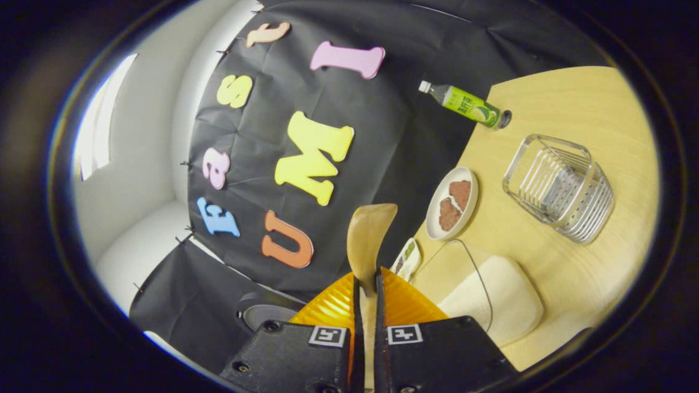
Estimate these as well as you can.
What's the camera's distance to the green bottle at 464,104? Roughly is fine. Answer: Approximately 14 inches
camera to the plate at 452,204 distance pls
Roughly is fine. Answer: Approximately 20 inches
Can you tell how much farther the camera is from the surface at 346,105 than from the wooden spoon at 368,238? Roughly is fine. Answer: Approximately 22 inches
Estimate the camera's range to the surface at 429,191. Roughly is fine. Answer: Approximately 29 inches
